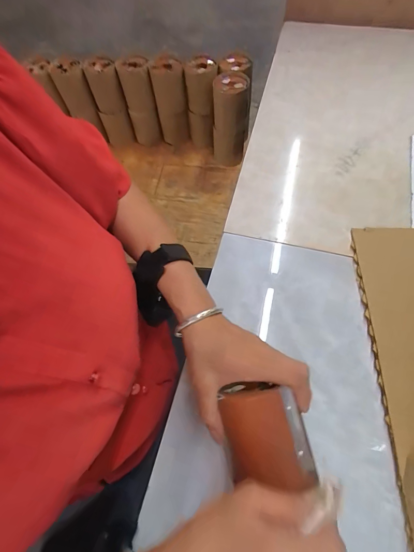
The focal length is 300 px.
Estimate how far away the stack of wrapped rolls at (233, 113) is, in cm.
79.0
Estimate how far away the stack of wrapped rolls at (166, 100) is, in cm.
83.3
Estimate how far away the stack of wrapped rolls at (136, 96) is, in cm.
83.8
